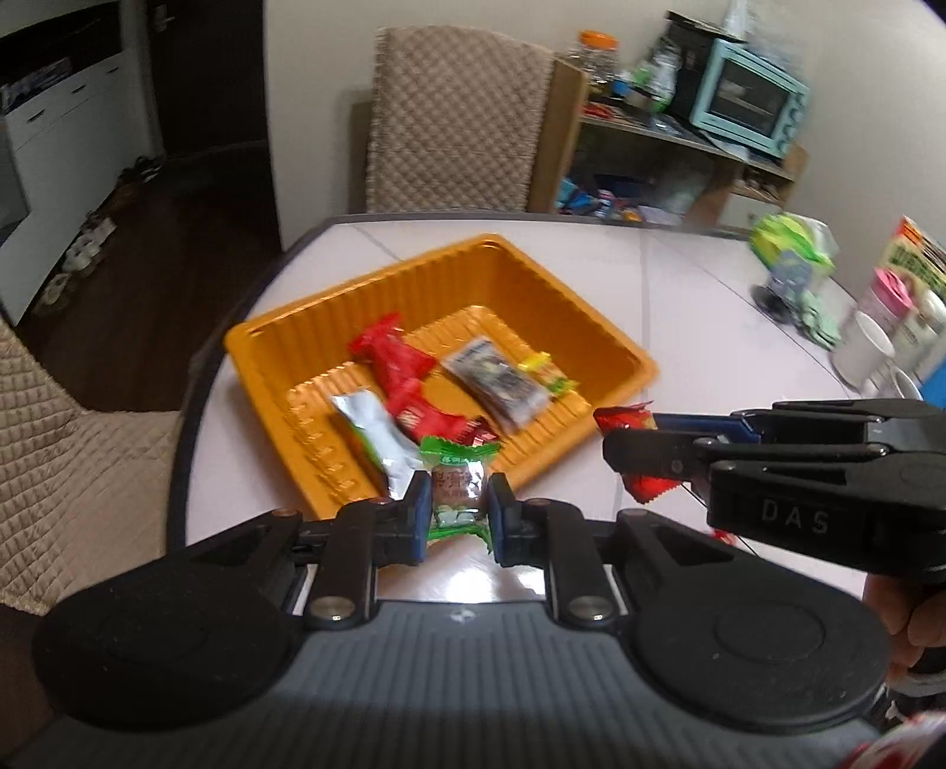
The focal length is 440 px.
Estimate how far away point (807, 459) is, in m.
0.10
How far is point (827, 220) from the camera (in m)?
1.00
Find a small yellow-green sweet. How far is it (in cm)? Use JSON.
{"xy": [546, 372], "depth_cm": 38.6}
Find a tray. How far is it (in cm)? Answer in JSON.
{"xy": [626, 349], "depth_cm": 34.4}
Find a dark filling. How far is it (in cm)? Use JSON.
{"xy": [496, 385], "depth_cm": 35.4}
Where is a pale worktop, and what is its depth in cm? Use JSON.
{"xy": [698, 330], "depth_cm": 48.3}
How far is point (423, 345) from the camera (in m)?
0.40
